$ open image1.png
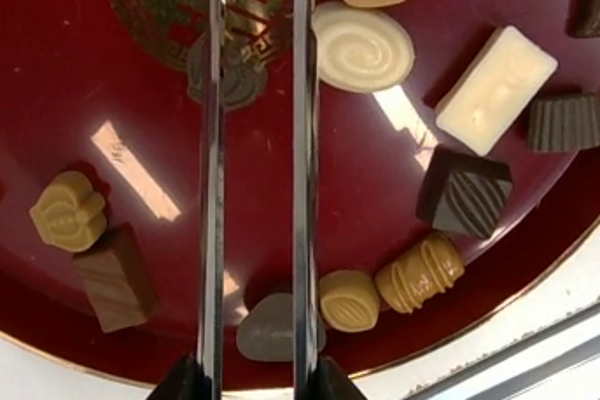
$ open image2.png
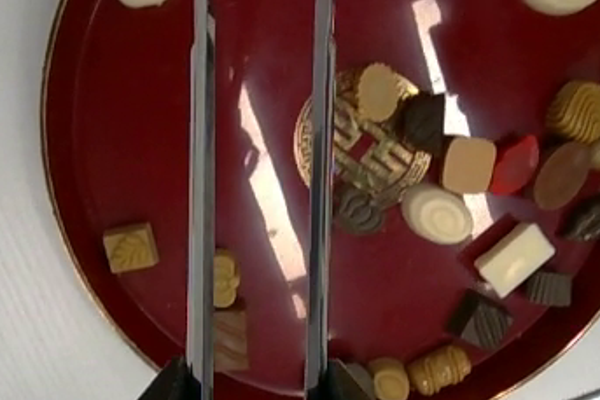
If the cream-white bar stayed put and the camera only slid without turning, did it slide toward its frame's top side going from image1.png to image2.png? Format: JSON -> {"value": "yes"}
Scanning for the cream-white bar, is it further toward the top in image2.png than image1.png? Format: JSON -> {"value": "no"}
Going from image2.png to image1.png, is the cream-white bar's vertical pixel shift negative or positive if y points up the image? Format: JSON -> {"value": "positive"}
